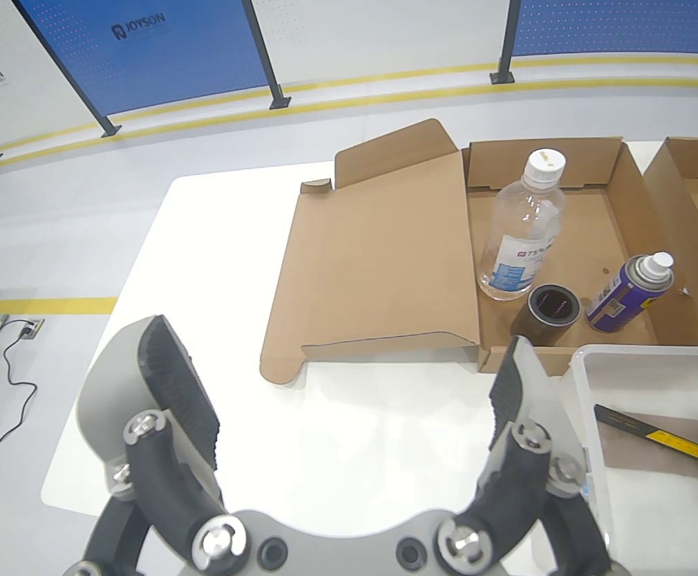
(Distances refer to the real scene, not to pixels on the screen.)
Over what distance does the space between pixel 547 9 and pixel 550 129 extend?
2.336ft

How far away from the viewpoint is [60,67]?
7.612 feet

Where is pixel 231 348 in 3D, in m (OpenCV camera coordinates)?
(-0.161, 0.083, 0.447)

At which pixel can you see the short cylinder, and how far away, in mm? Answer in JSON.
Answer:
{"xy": [549, 313], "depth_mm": 349}

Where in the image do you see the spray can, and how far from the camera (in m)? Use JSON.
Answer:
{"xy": [627, 290], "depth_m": 0.320}

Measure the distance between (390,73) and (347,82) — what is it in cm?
28.7

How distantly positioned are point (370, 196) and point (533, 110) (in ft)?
6.300

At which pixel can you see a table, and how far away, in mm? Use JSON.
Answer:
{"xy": [348, 412], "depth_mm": 376}

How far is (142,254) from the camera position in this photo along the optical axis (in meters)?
0.583

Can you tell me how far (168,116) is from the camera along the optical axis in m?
2.592

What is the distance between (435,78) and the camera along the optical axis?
7.396 ft

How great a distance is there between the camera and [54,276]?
70.35 inches

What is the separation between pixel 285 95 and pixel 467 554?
2.836m

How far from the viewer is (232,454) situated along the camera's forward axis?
0.368 metres

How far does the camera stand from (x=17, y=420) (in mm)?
1307

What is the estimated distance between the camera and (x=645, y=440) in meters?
0.312

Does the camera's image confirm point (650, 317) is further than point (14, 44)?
No

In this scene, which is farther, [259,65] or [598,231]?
[259,65]

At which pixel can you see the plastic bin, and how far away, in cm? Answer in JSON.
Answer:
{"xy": [667, 350], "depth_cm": 27.2}

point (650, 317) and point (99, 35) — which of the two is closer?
point (650, 317)

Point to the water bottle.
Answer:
[520, 236]

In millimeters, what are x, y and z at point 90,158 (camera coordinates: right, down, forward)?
(-1979, -996, 2493)
